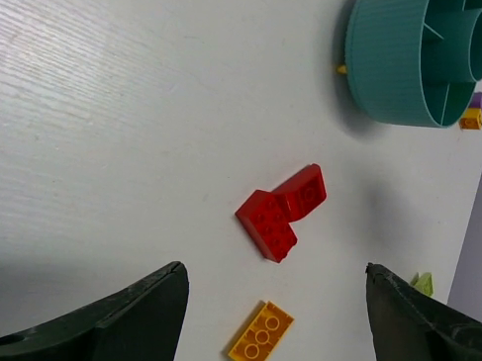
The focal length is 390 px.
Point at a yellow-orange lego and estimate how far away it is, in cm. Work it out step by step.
Pixel: (253, 347)
Edges: (247, 327), (274, 347)
Span in pixels = √((274 - 247)² + (347 - 327)²) = 34 px
Actual span ≈ 3.2 cm
Depth = focal length × actual span / span in pixels = 390 × 3.2 / 34 = 36.7 cm
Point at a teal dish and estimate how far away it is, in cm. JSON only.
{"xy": [419, 42], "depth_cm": 31.7}
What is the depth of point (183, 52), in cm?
27.2
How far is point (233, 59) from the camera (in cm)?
30.3
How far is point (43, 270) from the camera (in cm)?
23.6
